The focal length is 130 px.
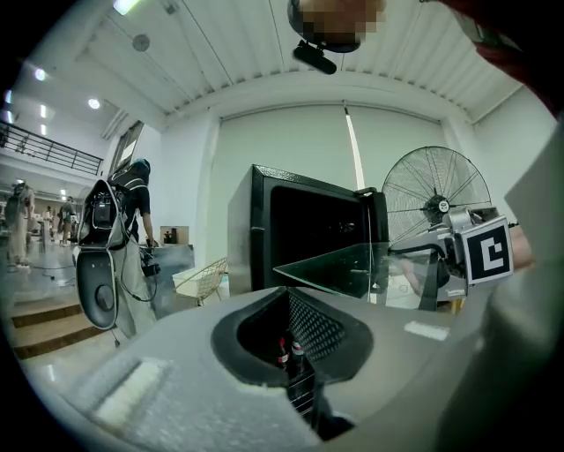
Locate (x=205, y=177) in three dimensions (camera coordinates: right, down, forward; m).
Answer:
(-0.920, -0.531, 1.392)

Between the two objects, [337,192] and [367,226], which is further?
[367,226]

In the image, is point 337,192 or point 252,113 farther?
point 252,113

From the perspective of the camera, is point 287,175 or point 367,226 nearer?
point 287,175

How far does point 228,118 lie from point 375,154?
6.481 feet

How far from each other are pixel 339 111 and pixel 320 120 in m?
0.321

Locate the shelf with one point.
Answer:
(352, 264)

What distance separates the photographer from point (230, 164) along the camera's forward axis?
1452 mm

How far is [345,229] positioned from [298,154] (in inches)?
48.87

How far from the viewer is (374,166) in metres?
1.232

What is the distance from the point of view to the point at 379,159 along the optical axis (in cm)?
122.5

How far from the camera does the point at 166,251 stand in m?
0.890

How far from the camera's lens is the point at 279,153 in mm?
1386

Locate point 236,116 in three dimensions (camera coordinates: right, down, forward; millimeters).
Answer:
(-658, -1476, 1506)

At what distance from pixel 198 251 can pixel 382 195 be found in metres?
1.578

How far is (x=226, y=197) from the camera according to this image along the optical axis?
1.425 meters

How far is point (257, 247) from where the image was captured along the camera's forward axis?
0.198 m

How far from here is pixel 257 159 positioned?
55.65 inches
